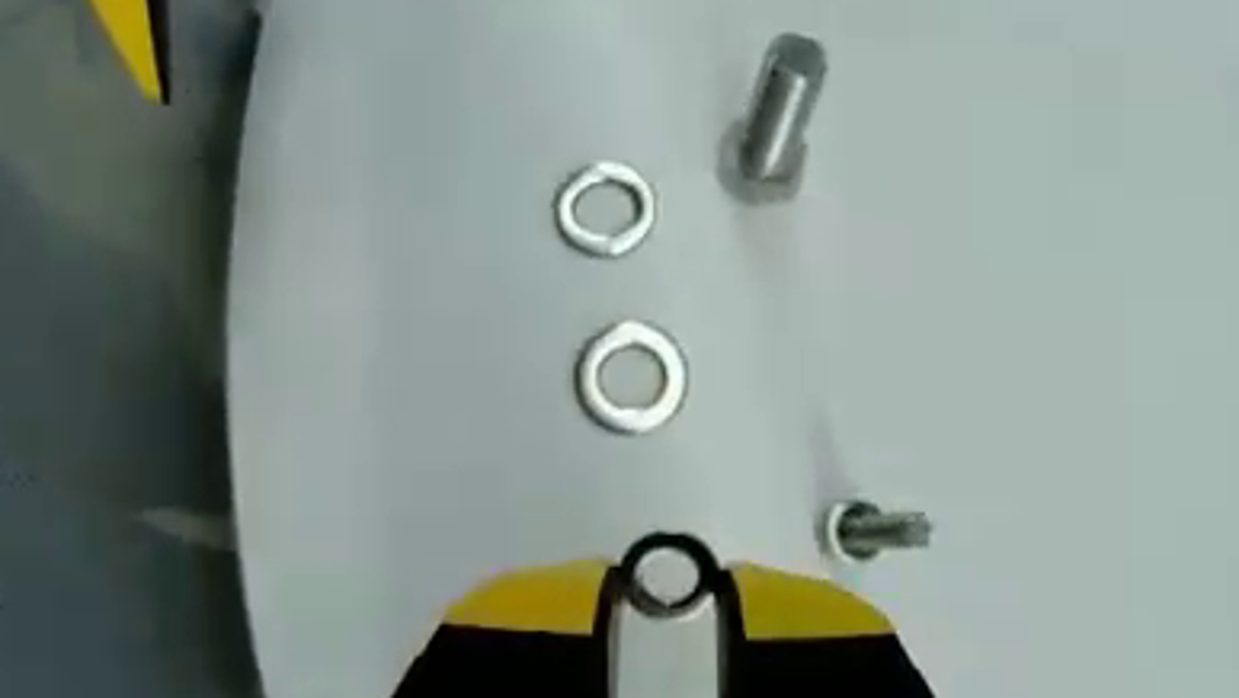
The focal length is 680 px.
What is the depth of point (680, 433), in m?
0.214
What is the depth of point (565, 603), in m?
0.092
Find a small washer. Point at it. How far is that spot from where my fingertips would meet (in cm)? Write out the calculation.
Where the fingertips would meet: pixel (663, 584), depth ~ 12.5 cm
Small washer: pixel (606, 244), depth ~ 23.5 cm
Forward = object depth - fingertip depth = 23.5 - 12.5 = 11.0 cm
Right of the fingertips ~ -1.7 cm
Down from the fingertips ~ -7.2 cm
Straight-line distance = sqrt(forward**2 + right**2 + down**2) = sqrt(11.0**2 + (-1.7)**2 + (-7.2)**2) = 13.3 cm
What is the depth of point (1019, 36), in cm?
28.1
